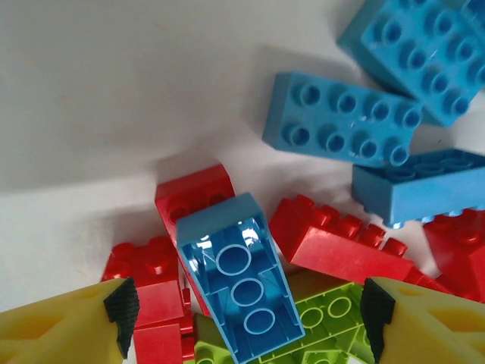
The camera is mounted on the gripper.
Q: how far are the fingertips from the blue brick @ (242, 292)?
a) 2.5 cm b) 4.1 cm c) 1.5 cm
a
